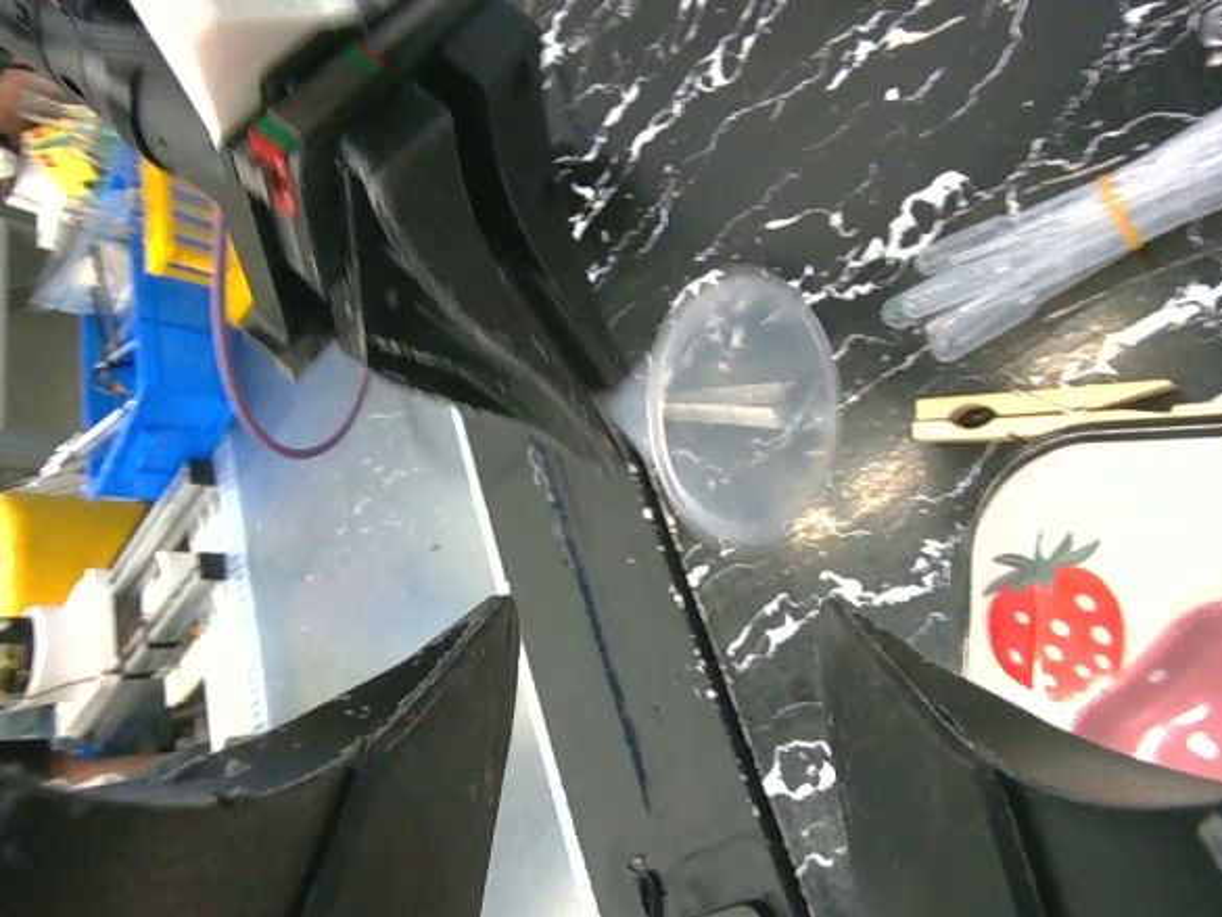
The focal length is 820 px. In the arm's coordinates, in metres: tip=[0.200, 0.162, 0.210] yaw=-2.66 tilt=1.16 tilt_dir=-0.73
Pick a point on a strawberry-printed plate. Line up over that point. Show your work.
Strawberry-printed plate: pixel (1154, 569)
Going straight down, the gripper lands at: (1014, 626)
Gap right in the image: about 0.047 m
Gap up in the image: about 0.018 m
Image right, in the arm's axes = (cos(yaw), sin(yaw)) = (cos(-2.66), sin(-2.66)) = (-0.886, -0.463)
Image up, in the arm's axes = (-sin(yaw), cos(yaw)) = (0.463, -0.886)
Move = gap right * image right + gap up * image up = 0.047 * (-0.886, -0.463) + 0.018 * (0.463, -0.886) = (-0.033, -0.038) m
Target = tip + move = (0.200, 0.162) + (-0.033, -0.038) = (0.167, 0.124) m
Length of the move = sqrt((-0.033)^2 + (-0.038)^2) = 0.050 m
Lined up before moving (within 0.02 m)? 0.050 >= 0.02, so no
